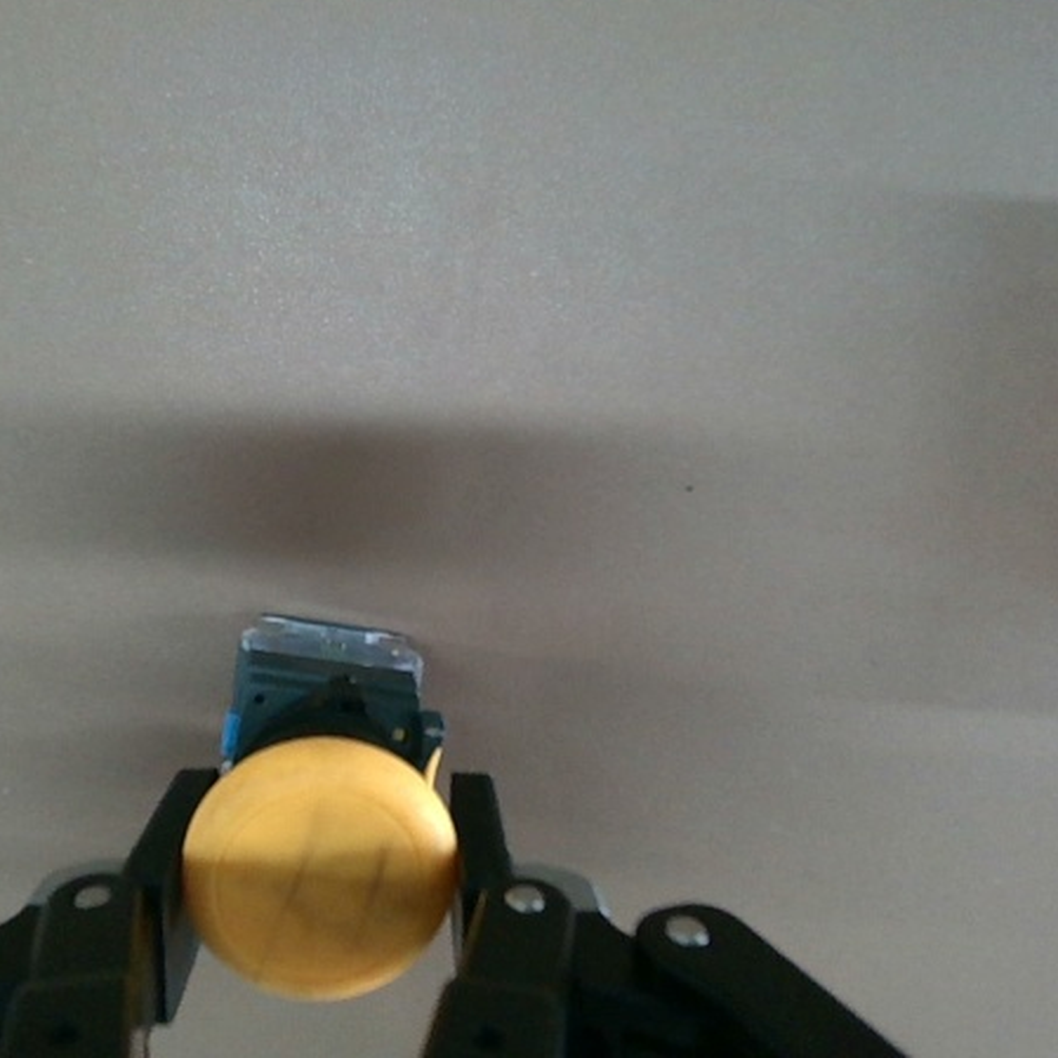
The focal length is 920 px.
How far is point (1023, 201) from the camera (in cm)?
19.0
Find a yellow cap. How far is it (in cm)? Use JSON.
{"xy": [323, 844], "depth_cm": 12.4}
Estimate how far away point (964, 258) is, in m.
0.191
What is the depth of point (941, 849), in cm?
21.2
